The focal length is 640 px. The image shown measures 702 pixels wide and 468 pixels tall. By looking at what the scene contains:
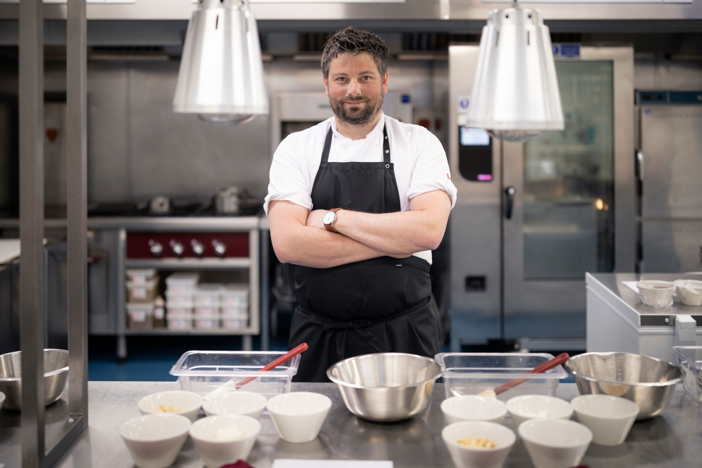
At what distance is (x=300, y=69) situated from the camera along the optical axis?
505 centimetres

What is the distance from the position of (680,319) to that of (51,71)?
4613 mm

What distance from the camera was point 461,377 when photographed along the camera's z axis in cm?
141

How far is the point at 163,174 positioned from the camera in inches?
202

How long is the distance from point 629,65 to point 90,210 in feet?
12.4

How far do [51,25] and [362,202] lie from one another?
3.35 metres

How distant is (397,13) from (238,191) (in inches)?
70.5

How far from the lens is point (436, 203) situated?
2004mm

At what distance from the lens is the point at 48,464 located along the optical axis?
121 centimetres

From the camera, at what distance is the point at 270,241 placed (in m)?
4.59

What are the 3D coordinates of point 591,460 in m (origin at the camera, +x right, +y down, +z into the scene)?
(0.46, 0.43, 1.23)

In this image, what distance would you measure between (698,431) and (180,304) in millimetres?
3430

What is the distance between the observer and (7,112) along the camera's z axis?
16.2 ft

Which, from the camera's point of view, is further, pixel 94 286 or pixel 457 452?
pixel 94 286

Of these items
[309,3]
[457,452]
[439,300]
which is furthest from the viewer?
[439,300]

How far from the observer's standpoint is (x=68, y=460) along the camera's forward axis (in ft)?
4.17

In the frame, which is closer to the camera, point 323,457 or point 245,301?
point 323,457

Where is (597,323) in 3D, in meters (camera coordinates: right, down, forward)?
(1.02, 0.37, 2.66)

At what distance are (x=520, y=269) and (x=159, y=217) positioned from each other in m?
2.41

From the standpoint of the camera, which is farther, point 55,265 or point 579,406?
point 55,265

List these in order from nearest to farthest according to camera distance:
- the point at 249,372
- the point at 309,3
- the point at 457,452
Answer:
the point at 457,452
the point at 249,372
the point at 309,3

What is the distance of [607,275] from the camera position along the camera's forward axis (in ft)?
9.20

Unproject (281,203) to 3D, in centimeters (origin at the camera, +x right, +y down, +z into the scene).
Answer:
(-22, -10, 206)
